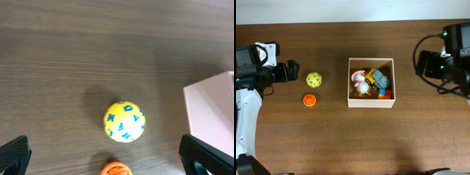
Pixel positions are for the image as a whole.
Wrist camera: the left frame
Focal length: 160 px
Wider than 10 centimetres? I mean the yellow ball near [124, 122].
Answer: No.
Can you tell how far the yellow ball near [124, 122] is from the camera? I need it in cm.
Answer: It's 23.0 centimetres away.
